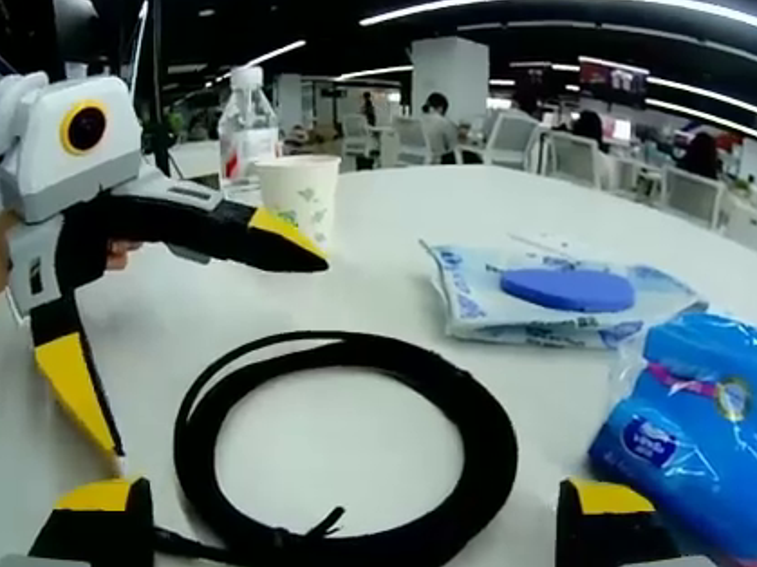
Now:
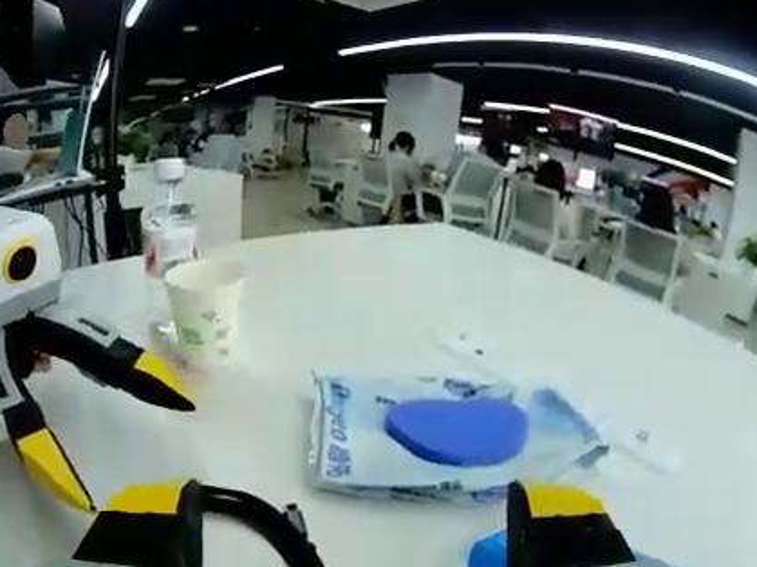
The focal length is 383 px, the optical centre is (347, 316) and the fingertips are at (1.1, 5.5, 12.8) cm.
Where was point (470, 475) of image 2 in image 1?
[597, 316]
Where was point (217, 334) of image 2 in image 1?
[314, 216]
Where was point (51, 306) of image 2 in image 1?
[130, 182]
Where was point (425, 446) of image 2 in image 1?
[548, 294]
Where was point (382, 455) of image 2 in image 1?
[509, 304]
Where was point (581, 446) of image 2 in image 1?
[686, 299]
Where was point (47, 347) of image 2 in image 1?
[128, 232]
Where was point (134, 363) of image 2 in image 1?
[248, 222]
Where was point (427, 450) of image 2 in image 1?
[550, 297]
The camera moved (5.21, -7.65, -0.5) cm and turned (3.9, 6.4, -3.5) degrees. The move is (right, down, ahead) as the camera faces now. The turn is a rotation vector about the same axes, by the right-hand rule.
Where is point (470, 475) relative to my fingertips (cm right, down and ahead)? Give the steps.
Match in image 1: (597, 316)
Lens distortion: too large to triangulate
Depth ≈ 21.4 cm
Right of the camera ≈ 7.6 cm
Down from the camera ≈ 9.9 cm
Offset = (right, down, depth) - fingertips = (7.6, 9.9, 21.4) - (1.1, 5.5, 12.8) = (6.5, 4.4, 8.6) cm
Between the fingers? no
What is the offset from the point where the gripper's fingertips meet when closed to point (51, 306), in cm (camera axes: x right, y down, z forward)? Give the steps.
Match in image 1: (130, 182)
Lens distortion: too large to triangulate
Depth ≈ 19.9 cm
Right of the camera ≈ -19.8 cm
Down from the camera ≈ -0.7 cm
Offset = (right, down, depth) - fingertips = (-19.8, -0.7, 19.9) - (1.1, 5.5, 12.8) = (-20.9, -6.2, 7.1) cm
Between the fingers? no
